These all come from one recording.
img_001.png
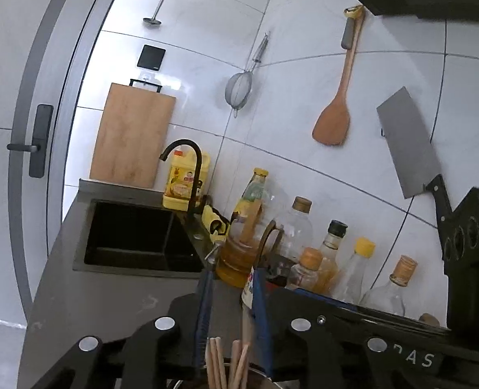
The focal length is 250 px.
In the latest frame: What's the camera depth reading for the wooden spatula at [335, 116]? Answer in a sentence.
That's 0.497m.

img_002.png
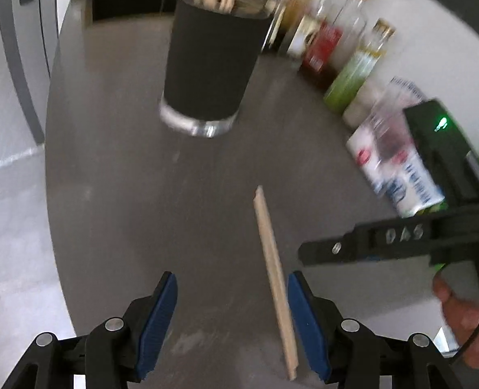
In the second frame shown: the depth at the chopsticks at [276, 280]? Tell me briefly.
About 0.232m from the camera.

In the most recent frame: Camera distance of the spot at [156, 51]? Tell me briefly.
0.405m.

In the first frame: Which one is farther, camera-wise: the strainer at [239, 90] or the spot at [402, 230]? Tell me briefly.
The strainer at [239, 90], by depth.

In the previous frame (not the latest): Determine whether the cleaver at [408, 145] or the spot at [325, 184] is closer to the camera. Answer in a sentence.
That would be the cleaver at [408, 145].

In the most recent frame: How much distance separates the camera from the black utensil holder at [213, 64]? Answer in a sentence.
I'd estimate 0.240m.

